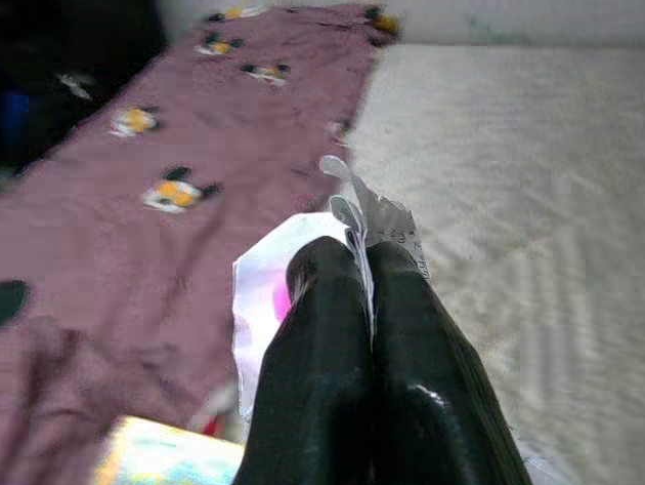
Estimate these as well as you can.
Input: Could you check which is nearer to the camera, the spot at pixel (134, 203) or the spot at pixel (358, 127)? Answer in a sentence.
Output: Between the spot at pixel (134, 203) and the spot at pixel (358, 127), the lens is nearest to the spot at pixel (134, 203).
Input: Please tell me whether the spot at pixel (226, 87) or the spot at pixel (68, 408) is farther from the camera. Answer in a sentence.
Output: Comparing the spot at pixel (68, 408) and the spot at pixel (226, 87), the more distant object is the spot at pixel (226, 87).
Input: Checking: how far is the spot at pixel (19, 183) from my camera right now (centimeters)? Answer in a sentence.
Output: The spot at pixel (19, 183) appears at a camera distance of 79.5 centimetres.
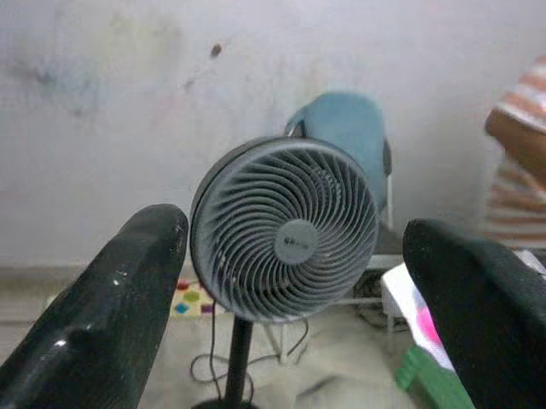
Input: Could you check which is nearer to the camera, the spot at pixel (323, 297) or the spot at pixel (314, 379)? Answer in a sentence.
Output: Between the spot at pixel (323, 297) and the spot at pixel (314, 379), the lens is nearest to the spot at pixel (323, 297).
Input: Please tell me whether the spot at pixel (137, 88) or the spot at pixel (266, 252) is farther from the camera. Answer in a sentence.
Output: Comparing the spot at pixel (266, 252) and the spot at pixel (137, 88), the more distant object is the spot at pixel (137, 88).
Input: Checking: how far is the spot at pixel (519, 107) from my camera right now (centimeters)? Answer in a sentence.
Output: The spot at pixel (519, 107) appears at a camera distance of 61.7 centimetres.
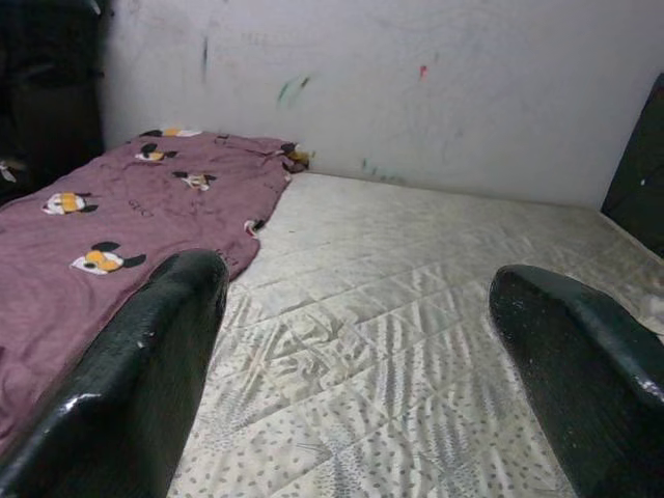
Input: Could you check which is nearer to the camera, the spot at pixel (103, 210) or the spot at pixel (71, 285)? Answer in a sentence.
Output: Between the spot at pixel (103, 210) and the spot at pixel (71, 285), the lens is nearest to the spot at pixel (71, 285).
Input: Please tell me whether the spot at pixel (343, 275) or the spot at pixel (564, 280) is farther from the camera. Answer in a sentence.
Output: Comparing the spot at pixel (564, 280) and the spot at pixel (343, 275), the more distant object is the spot at pixel (343, 275).
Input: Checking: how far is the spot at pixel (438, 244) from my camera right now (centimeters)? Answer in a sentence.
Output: The spot at pixel (438, 244) appears at a camera distance of 107.1 centimetres.
